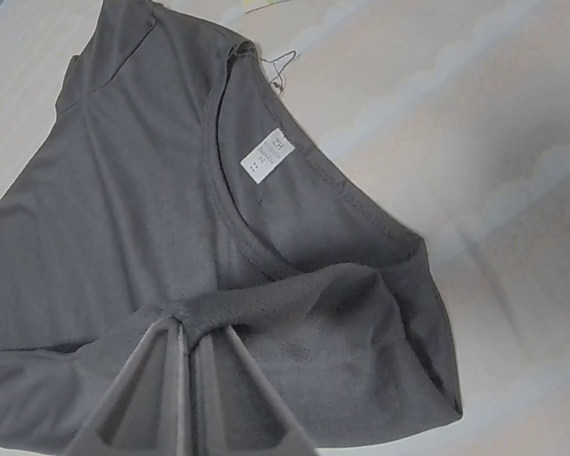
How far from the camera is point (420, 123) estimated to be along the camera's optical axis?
177 mm

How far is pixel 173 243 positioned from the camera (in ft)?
0.733

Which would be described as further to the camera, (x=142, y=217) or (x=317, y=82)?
(x=142, y=217)

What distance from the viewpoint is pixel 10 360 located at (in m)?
0.274

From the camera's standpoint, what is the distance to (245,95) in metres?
0.217

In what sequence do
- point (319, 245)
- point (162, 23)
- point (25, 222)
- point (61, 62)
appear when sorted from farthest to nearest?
point (61, 62), point (25, 222), point (162, 23), point (319, 245)

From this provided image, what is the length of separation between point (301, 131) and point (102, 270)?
18.9 cm

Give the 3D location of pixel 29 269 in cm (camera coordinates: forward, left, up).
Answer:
(29.8, 26.5, -5.9)

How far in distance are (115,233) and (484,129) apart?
10.09 inches

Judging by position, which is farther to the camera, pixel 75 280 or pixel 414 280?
pixel 75 280

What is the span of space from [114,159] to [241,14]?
0.167 meters

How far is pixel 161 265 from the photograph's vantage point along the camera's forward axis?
0.225 metres

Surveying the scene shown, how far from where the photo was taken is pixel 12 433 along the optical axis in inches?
9.76

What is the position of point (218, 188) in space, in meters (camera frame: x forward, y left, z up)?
(0.212, 0.042, 0.024)

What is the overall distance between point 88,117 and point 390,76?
28.1 centimetres

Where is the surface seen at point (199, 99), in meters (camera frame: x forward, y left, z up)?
(0.229, 0.060, 0.093)

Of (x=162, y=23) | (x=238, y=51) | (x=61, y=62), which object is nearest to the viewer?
(x=238, y=51)

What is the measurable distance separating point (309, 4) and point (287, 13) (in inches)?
0.69

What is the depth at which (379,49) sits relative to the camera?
0.189 meters

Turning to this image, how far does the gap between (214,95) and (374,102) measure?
11.2 cm

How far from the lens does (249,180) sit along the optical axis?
8.15 inches

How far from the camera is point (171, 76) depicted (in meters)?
0.247

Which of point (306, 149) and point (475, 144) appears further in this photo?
point (306, 149)
